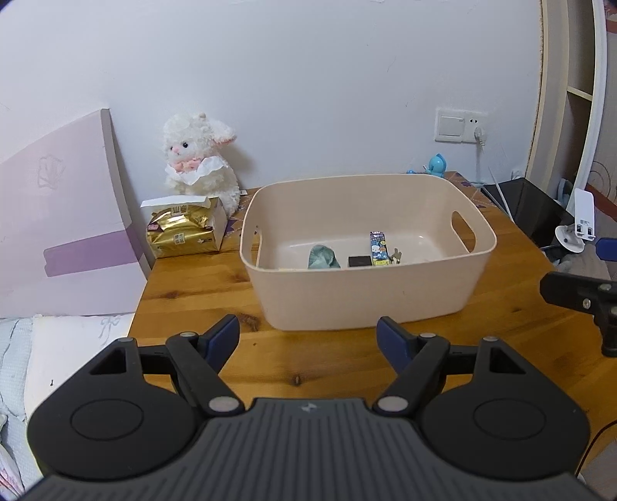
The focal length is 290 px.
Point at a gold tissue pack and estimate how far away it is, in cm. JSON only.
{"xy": [181, 227], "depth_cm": 47.7}
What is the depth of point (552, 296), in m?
0.120
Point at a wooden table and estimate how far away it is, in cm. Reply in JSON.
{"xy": [309, 366], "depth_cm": 31.6}
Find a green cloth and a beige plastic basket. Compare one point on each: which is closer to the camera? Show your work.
Green cloth: at (323, 257), depth ≈ 37.4 cm
Beige plastic basket: at (363, 301), depth ≈ 29.9 cm
Comparison: 29.9 < 37.4
Answer: beige plastic basket
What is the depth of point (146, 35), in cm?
40.9
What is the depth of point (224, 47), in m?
0.468
